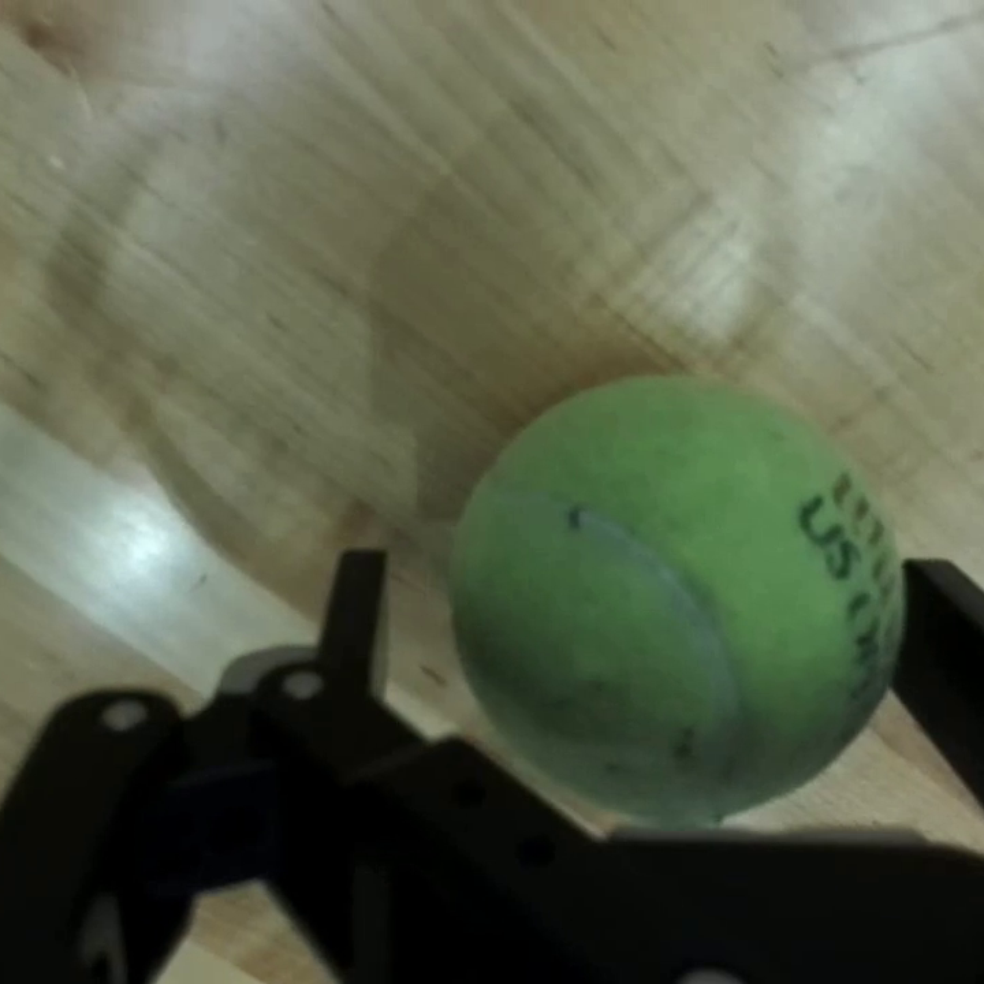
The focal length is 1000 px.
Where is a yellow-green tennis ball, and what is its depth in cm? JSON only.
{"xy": [678, 606], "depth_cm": 12.2}
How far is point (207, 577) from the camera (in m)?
0.191
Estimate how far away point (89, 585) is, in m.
0.192
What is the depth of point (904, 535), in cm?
18.5
